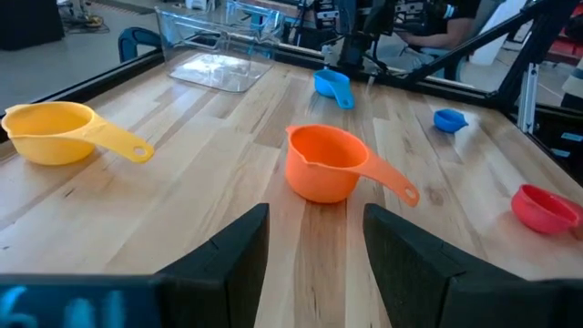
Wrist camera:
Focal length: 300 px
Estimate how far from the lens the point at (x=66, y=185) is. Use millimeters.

272 mm

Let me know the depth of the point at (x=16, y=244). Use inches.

8.5 in

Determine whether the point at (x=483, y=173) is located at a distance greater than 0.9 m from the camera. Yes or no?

no

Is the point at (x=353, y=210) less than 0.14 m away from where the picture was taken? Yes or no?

no

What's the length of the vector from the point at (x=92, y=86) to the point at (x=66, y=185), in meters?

0.206 m

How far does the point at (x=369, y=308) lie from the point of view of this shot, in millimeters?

224 mm

